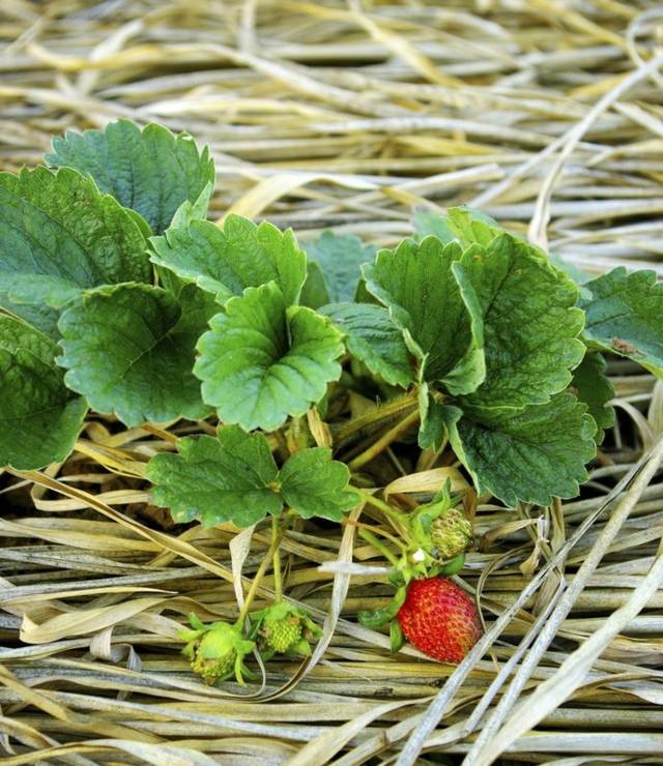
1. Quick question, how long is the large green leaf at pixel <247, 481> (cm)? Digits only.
7.4
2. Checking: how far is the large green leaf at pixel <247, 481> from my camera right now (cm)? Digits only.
48.0
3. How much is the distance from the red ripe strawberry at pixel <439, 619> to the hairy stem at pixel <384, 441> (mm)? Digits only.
80
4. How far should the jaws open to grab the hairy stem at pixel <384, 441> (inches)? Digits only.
0.2
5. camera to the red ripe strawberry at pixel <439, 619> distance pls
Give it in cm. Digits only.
45.8
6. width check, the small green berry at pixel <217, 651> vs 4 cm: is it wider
No
